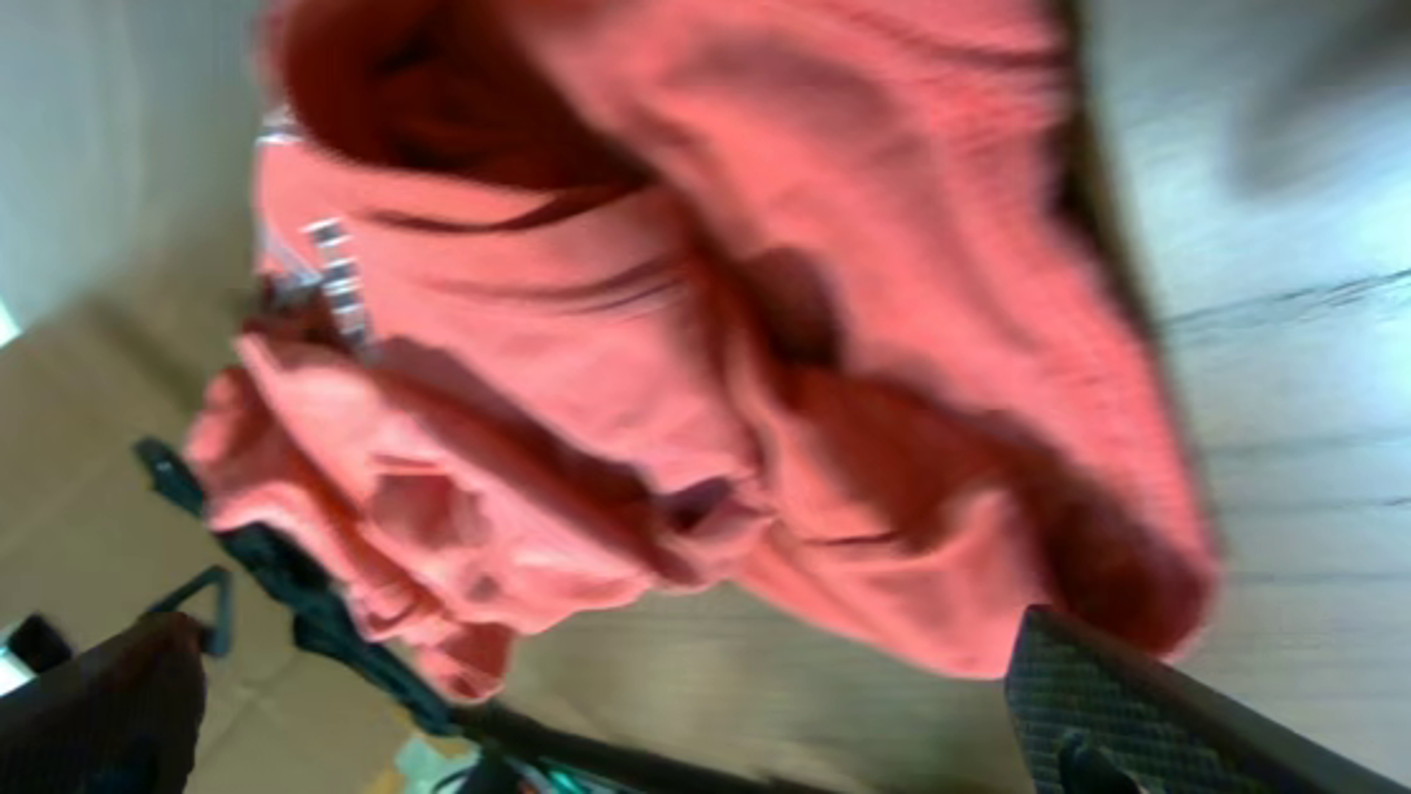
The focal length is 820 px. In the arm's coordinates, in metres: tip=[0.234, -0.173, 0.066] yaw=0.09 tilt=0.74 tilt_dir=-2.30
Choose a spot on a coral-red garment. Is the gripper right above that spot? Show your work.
Coral-red garment: at (754, 357)
Going straight down, the gripper lands at: (866, 277)
Error right in the picture ≈ -0.012 m
Error up in the picture ≈ -0.017 m
Picture right, in the arm's axes = (cos(yaw), sin(yaw)) = (cos(0.09), sin(0.09)) = (0.996, 0.090)
Picture up, in the arm's axes = (-sin(yaw), cos(yaw)) = (-0.090, 0.996)
Move = error right × picture right + error up × picture up = -0.012 × (0.996, 0.090) + (-0.017) × (-0.090, 0.996) = (-0.010, -0.018) m
New position = tip + move = (0.234, -0.173) + (-0.010, -0.018) = (0.224, -0.191) m
Distance to move = √((-0.010)² + (-0.018)²) = 0.021 m
Lined up (within 0.02 m)? 0.021 ≥ 0.02, so no
